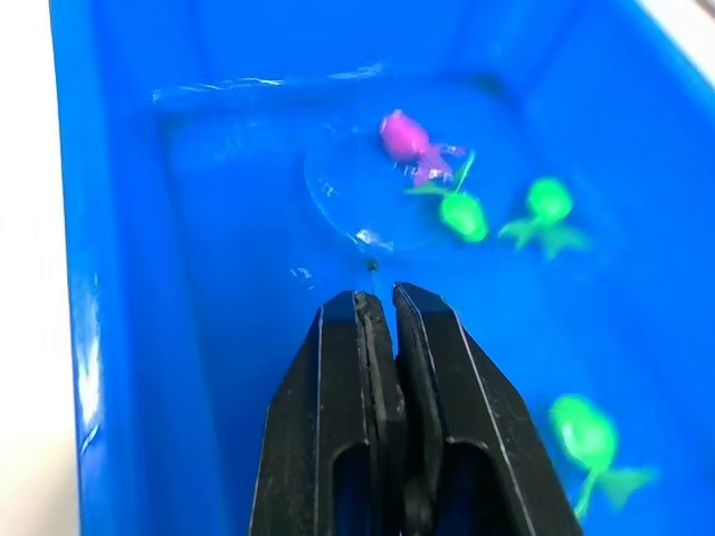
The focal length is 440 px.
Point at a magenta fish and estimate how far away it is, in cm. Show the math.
Location: (406, 140)
Opposite edges: (380, 130), (451, 176)
Size in the image = √((451 − 380)² + (176 − 130)²) = 85 px
Actual size ≈ 3.9 cm
Distance from the camera = focal length × actual size ÷ size in the image = 440 × 3.9 ÷ 85 = 20.2 cm
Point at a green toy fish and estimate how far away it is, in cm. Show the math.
Location: (587, 432)
Opposite edges: (593, 406), (620, 508)
Size in the image = √((620 − 593)² + (508 − 406)²) = 106 px
Actual size ≈ 3.4 cm
Distance from the camera = focal length × actual size ÷ size in the image = 440 × 3.4 ÷ 106 = 14.1 cm
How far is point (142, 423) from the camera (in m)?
0.090
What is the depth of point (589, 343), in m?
0.172
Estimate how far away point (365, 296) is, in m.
0.085
